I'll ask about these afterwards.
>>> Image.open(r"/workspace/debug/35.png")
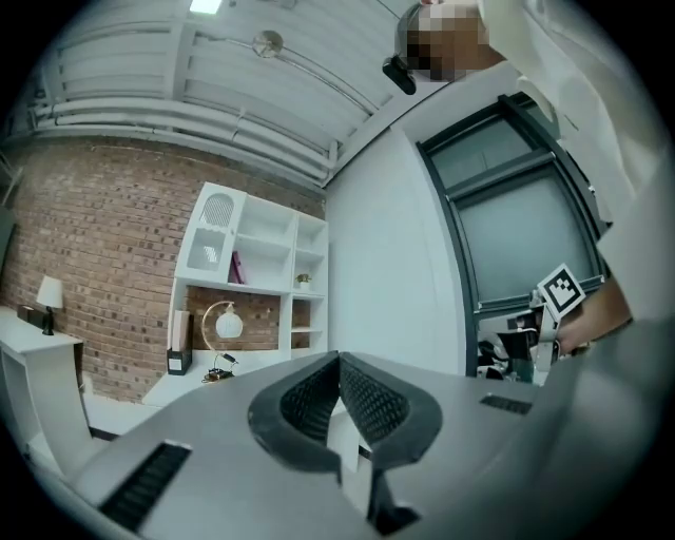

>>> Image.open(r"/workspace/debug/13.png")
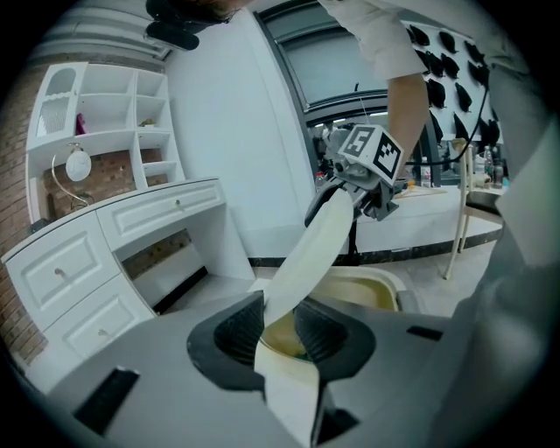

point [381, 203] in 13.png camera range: 18 cm
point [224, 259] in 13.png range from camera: 99 cm
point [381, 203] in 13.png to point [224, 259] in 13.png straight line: 105 cm
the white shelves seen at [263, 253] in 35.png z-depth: 118 cm
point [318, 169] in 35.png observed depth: 148 cm
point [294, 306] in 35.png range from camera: 131 cm
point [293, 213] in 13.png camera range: 83 cm
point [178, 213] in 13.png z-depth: 49 cm
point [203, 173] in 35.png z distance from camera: 105 cm
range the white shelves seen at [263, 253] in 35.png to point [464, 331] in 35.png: 143 cm
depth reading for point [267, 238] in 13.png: 97 cm
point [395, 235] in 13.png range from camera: 63 cm
